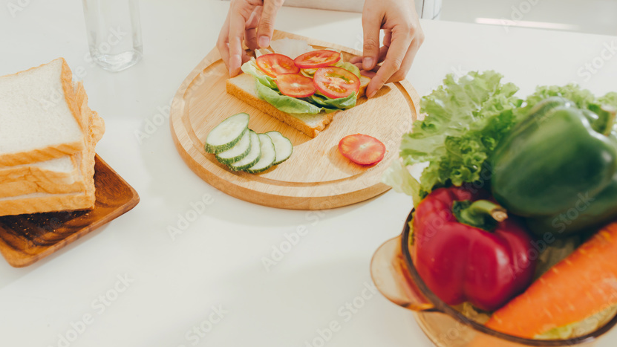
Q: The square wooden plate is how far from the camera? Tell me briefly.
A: Estimated at 25.8 in.
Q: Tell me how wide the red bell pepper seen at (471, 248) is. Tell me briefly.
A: My estimate is 3.7 in.
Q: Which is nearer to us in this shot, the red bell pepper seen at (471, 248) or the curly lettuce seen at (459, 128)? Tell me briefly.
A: That's the red bell pepper.
